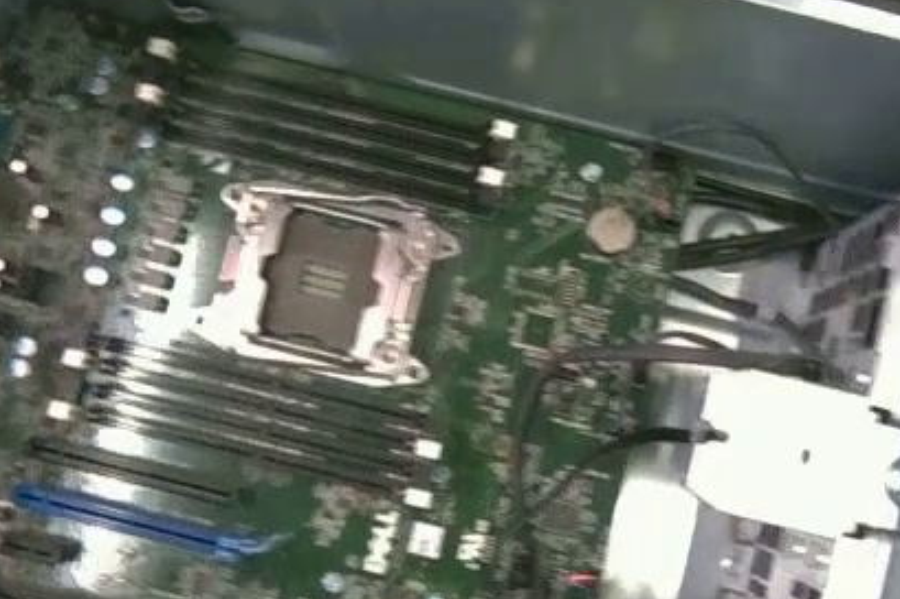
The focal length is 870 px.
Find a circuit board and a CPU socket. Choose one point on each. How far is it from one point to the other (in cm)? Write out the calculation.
Circuit board: pixel (205, 562), depth ~ 36.1 cm
CPU socket: pixel (324, 276), depth ~ 36.9 cm
Difference in the image plane ~ 13.0 cm
Depth difference = 36.9 - 36.1 = 0.8 cm
Straight-line distance = sqrt(difference in the image plane**2 + depth difference**2) = sqrt(13.0**2 + 0.8**2) = 13.0 cm
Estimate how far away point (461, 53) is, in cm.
33.6
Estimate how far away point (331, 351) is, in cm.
36.3
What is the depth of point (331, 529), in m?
0.36
